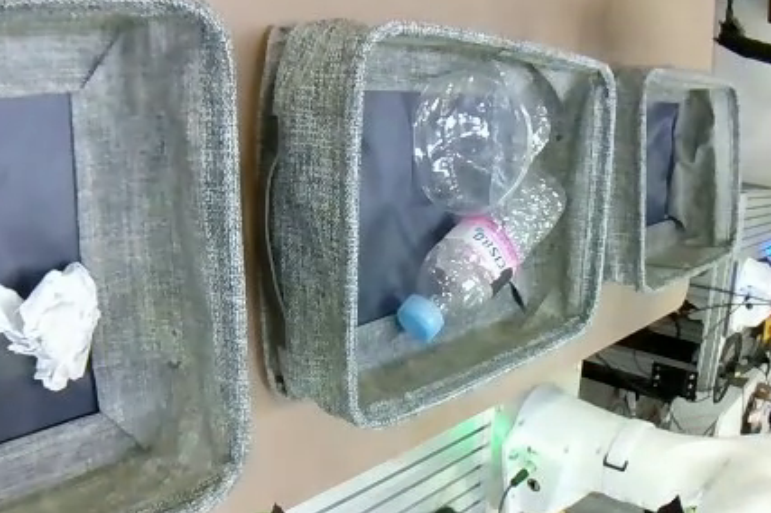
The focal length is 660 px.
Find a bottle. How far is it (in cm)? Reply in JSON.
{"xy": [472, 262], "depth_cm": 45.2}
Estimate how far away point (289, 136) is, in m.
0.316
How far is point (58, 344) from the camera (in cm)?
25.4
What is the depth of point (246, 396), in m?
0.283
